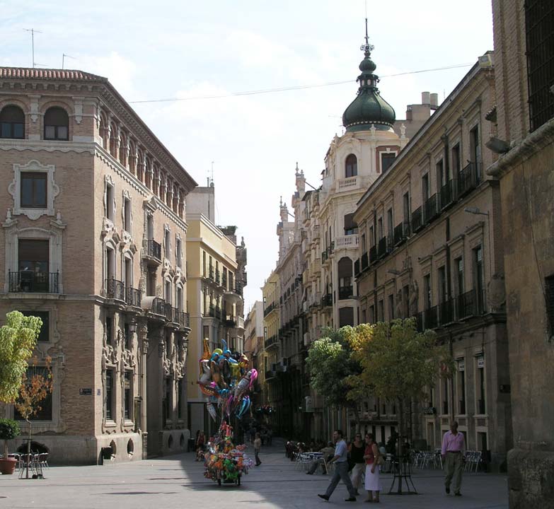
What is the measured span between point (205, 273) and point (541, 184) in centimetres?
5861

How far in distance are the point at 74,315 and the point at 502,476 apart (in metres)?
21.5

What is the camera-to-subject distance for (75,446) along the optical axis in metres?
44.5

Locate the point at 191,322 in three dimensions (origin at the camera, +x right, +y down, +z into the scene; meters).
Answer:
(-5.77, 4.55, 73.06)

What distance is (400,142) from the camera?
64.6 metres

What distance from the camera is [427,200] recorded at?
41.2m

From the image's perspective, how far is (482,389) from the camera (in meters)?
34.8

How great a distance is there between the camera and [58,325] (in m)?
45.4

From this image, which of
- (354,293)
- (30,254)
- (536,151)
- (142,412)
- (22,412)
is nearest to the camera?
(536,151)

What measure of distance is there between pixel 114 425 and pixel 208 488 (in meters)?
19.8

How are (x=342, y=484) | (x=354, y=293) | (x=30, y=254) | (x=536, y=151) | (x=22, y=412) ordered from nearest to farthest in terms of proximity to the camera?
(x=536, y=151), (x=342, y=484), (x=22, y=412), (x=30, y=254), (x=354, y=293)

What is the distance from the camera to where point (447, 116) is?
38312 mm

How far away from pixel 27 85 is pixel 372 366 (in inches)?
818

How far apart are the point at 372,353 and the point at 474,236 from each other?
5.10m

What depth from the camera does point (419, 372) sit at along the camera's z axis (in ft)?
109

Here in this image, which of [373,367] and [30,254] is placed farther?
[30,254]

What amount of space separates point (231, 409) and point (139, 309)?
73.5 ft

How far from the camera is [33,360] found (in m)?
44.7

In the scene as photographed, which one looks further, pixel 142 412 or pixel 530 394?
pixel 142 412

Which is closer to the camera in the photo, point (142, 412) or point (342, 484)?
point (342, 484)

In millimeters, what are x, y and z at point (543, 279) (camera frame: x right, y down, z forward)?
(4353, 410, 17688)

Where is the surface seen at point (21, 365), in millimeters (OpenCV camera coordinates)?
(-7887, 3419, 33469)

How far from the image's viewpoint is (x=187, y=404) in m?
68.1
